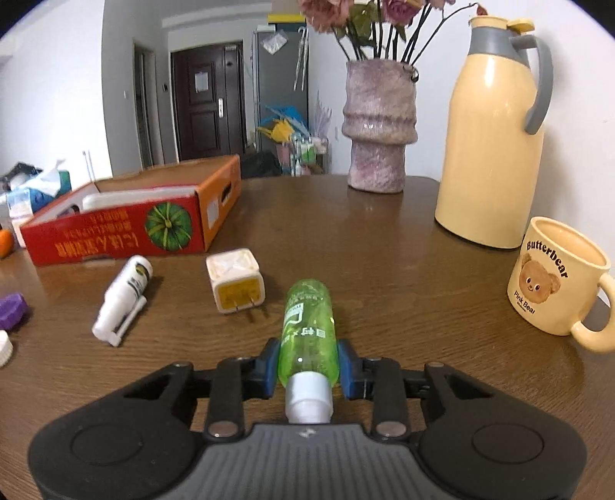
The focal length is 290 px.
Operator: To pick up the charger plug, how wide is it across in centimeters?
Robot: 3.9 cm
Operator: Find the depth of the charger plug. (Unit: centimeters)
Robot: 21.0 cm
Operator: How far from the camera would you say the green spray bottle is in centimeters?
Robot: 13.5 cm
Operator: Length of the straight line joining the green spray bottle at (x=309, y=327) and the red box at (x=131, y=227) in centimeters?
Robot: 26.0 cm
